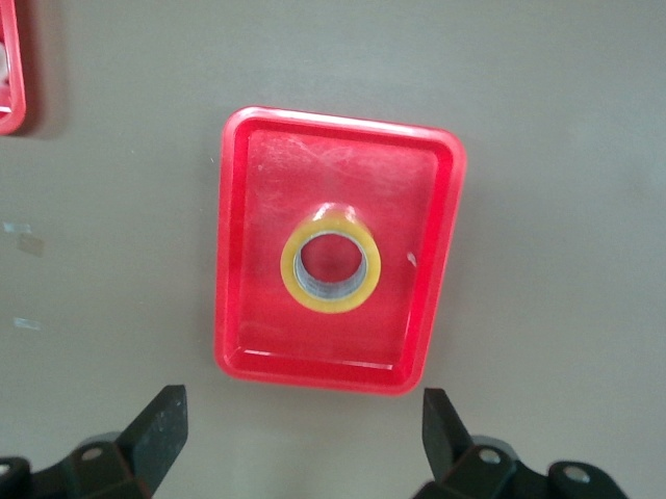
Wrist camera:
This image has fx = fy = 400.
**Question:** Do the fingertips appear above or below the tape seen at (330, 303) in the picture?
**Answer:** below

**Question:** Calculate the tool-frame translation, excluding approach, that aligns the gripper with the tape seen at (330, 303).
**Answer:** right: 0.3 in, down: 1.3 in

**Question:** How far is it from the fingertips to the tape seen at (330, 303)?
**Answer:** approximately 11.7 in

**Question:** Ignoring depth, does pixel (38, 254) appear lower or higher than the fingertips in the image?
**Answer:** higher

